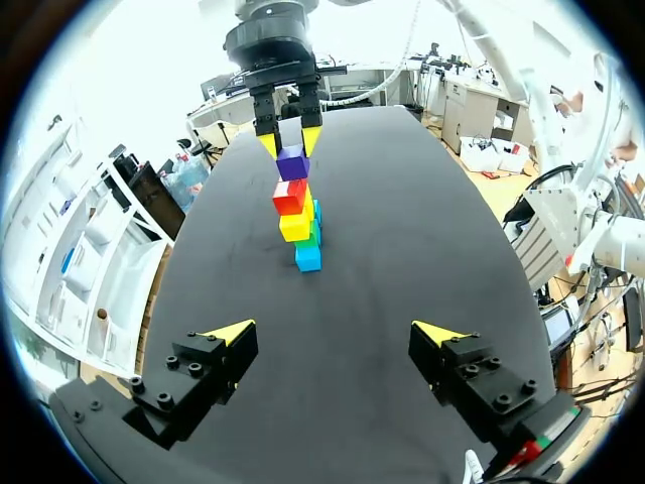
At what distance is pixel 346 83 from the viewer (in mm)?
2189

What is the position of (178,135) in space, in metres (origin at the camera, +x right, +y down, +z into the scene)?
(-1.963, -1.422, 1.903)

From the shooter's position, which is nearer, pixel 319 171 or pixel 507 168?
pixel 319 171

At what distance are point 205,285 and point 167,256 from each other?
161.9cm

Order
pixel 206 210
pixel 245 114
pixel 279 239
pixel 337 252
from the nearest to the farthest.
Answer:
pixel 337 252 < pixel 279 239 < pixel 206 210 < pixel 245 114

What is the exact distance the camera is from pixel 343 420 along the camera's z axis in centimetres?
18.5

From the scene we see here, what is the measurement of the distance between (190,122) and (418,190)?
3.086 metres

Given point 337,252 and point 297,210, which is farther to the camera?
point 337,252

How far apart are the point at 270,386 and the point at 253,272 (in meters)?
0.178

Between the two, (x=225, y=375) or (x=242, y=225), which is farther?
(x=242, y=225)

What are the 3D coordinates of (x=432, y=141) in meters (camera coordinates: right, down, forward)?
(0.280, -0.294, 0.493)

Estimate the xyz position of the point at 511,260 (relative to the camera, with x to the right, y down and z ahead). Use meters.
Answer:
(0.303, 0.023, 0.264)

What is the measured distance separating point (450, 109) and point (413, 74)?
0.906 metres

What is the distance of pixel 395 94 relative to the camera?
7.526 feet

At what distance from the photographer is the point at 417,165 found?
43.1 centimetres

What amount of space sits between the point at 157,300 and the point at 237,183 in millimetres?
344

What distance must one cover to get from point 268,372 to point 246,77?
1.172ft

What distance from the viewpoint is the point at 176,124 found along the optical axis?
5.993 feet

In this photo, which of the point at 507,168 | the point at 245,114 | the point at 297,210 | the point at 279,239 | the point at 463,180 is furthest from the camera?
the point at 245,114

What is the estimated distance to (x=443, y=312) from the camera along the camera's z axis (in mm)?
245

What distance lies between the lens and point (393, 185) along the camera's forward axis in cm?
40.0

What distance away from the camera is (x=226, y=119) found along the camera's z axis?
263.6 cm

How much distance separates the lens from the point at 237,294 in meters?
0.303
